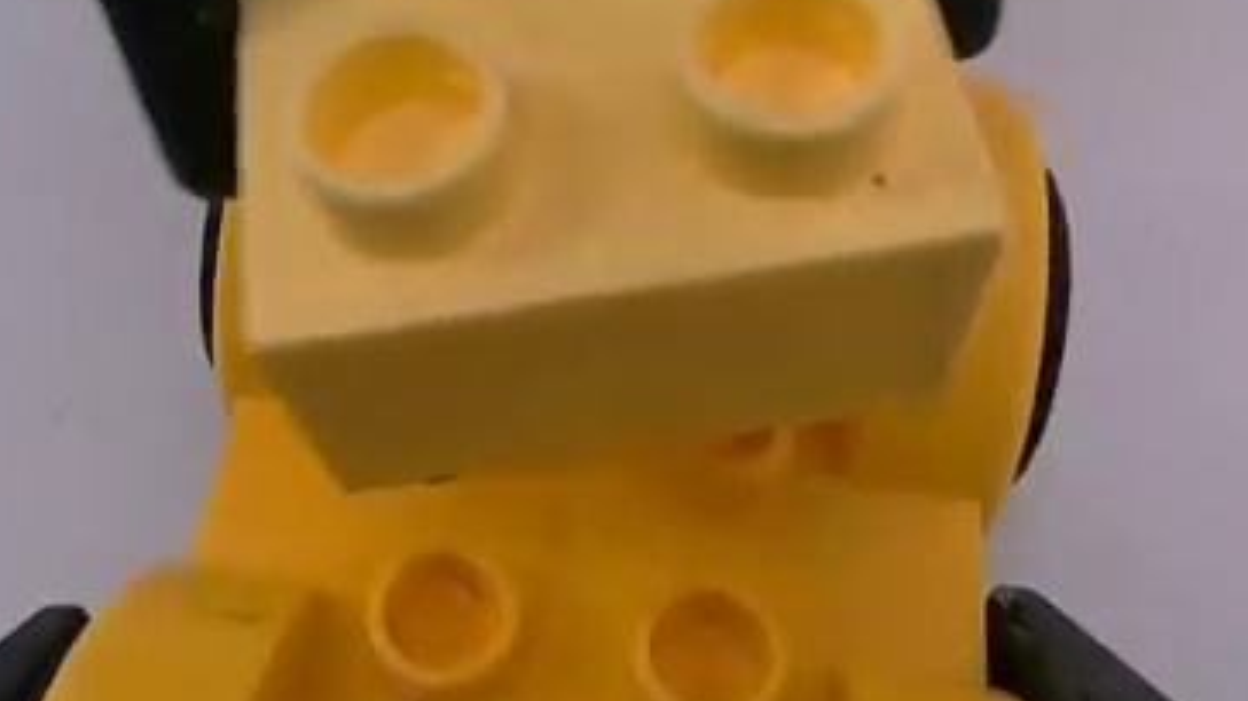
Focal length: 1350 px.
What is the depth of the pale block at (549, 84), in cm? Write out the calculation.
True size ≈ 3.2 cm
Edge pixels: (237, 133), (940, 23)
Apparent size = √((940 - 237)² + (133 - 23)²) = 712 px
Distance from the camera = focal length · true size / apparent size = 1350 · 3.2 / 712 = 6.1 cm
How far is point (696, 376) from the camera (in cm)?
6.3
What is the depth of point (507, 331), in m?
0.058
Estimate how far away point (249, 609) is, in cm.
8.0
